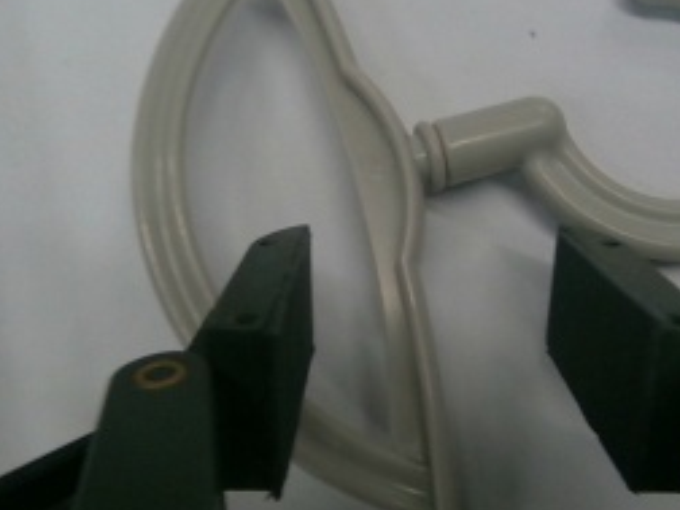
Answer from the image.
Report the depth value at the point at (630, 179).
Around 0.118 m
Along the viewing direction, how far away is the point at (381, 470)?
Around 0.107 m
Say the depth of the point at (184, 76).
Around 0.126 m
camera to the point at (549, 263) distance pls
Around 0.118 m
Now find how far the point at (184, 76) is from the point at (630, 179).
Around 0.096 m
